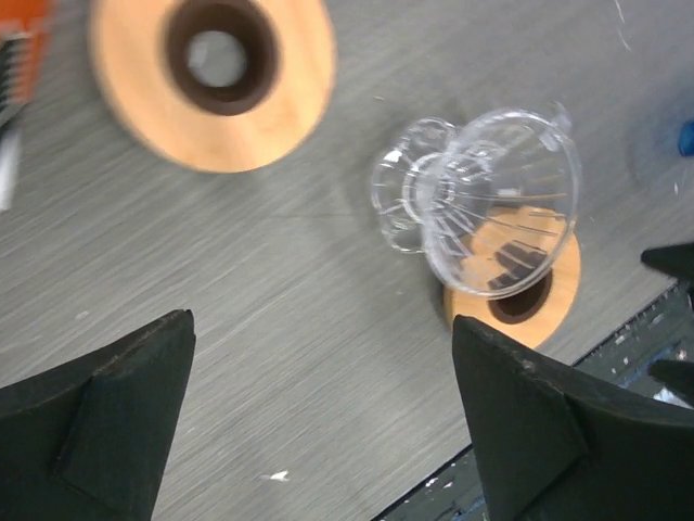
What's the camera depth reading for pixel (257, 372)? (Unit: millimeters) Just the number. 323
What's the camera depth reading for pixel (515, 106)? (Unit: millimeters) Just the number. 343
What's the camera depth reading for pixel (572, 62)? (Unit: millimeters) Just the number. 351
